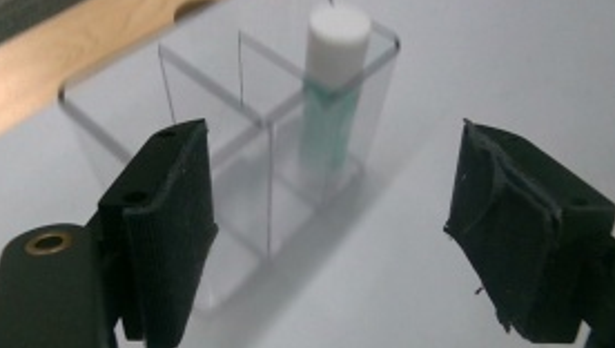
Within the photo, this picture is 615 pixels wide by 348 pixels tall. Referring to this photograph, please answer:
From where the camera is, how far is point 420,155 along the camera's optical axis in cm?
29.1

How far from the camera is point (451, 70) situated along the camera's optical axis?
0.342m

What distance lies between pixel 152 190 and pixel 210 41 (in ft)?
0.440

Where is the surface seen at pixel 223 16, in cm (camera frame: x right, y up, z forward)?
(-3.5, 6.5, 20.3)

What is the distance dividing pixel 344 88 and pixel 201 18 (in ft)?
0.207

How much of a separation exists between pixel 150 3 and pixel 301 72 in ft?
0.793

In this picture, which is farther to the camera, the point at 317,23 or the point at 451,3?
the point at 451,3

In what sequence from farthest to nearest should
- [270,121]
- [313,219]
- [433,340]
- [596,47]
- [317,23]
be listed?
[596,47], [313,219], [433,340], [317,23], [270,121]

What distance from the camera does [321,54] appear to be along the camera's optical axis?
0.659 ft

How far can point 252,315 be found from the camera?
0.728 feet

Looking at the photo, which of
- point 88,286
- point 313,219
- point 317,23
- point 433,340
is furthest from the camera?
point 313,219

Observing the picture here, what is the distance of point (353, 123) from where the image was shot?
22.5 cm

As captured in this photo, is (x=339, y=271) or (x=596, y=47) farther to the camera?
(x=596, y=47)

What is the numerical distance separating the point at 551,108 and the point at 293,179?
0.207m

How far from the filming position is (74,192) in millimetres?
259

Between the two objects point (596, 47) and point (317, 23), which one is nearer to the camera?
point (317, 23)

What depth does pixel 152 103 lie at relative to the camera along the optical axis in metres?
0.201

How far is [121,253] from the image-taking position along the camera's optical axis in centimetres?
8.2

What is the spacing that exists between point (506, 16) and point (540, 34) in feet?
0.096

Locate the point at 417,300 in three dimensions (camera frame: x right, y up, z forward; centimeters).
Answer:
(5.3, -6.1, 23.2)

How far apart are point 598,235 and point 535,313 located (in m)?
0.018

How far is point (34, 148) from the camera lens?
10.86 inches

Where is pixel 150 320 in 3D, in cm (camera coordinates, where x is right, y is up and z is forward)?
(-2.8, -2.6, 8.5)
